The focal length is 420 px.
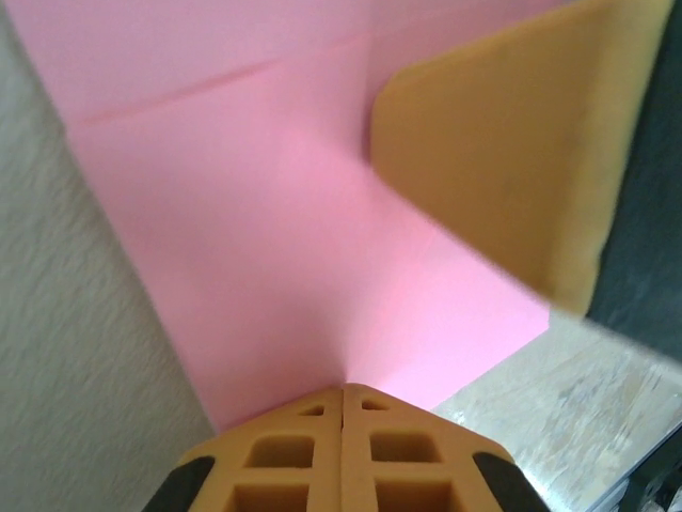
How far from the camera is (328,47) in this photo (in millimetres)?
61

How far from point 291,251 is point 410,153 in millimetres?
26

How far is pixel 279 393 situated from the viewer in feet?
0.27

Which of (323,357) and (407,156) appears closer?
(407,156)

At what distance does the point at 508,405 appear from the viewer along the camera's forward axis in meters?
0.14

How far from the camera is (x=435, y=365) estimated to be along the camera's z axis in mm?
108

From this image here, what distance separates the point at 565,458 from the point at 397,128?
19.9 centimetres

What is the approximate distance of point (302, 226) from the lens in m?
0.07

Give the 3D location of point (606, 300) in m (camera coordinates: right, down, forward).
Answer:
(0.030, 0.005, 0.047)

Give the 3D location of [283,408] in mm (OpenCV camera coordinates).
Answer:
(-11, 29, 80)

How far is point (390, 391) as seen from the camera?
103 millimetres

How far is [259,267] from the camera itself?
70 millimetres

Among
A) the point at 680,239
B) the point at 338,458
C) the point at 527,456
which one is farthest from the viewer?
the point at 527,456

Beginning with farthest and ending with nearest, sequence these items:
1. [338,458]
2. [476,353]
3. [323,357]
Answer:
[476,353] > [323,357] > [338,458]

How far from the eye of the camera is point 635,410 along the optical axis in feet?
0.75

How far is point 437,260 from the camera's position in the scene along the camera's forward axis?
0.304 feet

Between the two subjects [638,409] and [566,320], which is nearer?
[566,320]

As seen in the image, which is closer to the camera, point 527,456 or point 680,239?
point 680,239

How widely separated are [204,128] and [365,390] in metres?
0.06

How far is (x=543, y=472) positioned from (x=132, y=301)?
19.9 centimetres

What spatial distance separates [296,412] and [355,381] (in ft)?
0.06

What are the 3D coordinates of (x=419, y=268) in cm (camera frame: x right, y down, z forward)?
(1.7, 0.3, 9.1)
